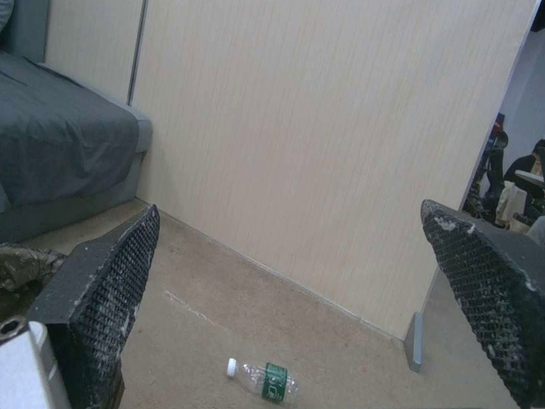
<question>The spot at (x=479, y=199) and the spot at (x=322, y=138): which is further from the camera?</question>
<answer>The spot at (x=479, y=199), I'd say.</answer>
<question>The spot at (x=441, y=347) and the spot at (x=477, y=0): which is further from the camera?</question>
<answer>The spot at (x=441, y=347), I'd say.</answer>
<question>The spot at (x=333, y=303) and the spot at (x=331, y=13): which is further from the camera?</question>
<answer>The spot at (x=333, y=303), I'd say.</answer>
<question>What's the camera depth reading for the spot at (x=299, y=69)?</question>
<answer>Roughly 1.158m.</answer>
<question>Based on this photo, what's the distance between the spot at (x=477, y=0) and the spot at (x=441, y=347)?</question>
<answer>Approximately 1.022m.</answer>
